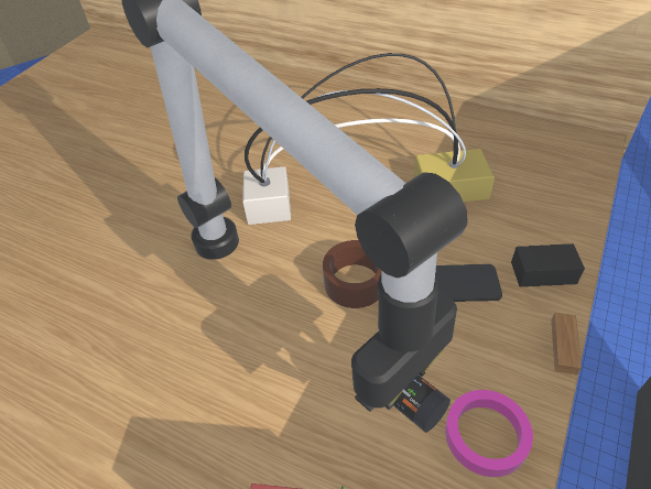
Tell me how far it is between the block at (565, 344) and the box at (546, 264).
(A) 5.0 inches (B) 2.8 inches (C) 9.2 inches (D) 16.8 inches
(A) 5.0 inches
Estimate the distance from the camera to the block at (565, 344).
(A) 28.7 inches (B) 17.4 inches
(A) 28.7 inches
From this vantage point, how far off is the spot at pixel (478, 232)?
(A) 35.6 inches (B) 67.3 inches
(A) 35.6 inches
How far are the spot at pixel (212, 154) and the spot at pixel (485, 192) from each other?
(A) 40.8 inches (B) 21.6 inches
(B) 21.6 inches
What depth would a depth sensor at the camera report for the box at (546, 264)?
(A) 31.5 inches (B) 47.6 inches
(A) 31.5 inches
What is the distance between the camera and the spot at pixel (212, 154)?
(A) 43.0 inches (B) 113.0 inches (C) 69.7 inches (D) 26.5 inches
(A) 43.0 inches
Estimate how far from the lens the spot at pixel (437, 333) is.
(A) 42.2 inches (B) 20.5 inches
(B) 20.5 inches
